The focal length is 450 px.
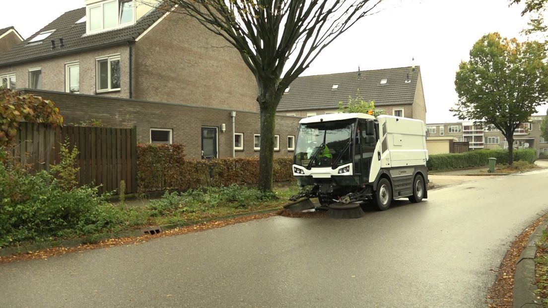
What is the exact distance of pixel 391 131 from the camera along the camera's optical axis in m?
12.6

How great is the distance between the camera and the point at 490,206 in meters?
13.1

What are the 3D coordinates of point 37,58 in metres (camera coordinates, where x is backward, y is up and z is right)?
(-24.34, 5.15, -12.72)

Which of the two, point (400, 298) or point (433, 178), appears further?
point (433, 178)

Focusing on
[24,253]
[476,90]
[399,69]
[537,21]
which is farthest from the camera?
[399,69]

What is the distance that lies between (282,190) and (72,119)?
744cm

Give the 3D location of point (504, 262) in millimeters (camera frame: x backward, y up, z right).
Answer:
(-6586, -1581, 3354)

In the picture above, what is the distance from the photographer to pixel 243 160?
16375mm

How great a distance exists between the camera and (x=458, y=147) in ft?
154

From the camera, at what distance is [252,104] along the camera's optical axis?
29.3 metres

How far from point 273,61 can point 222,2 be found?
2.32 m

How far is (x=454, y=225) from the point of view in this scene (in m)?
9.72

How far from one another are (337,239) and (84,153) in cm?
748

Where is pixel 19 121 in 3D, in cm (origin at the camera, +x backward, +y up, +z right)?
(-1037, 73, -584)

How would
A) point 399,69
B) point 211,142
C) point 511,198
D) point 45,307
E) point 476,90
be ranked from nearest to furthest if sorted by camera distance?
point 45,307, point 511,198, point 211,142, point 476,90, point 399,69

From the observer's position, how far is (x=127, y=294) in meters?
5.00

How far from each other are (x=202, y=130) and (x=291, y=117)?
7.15 meters

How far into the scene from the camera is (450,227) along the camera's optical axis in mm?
9469

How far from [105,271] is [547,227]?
776 cm

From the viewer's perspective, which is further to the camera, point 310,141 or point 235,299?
point 310,141

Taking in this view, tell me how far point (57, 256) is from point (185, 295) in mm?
3149

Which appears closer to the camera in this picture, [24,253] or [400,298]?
[400,298]

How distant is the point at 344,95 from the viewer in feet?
155
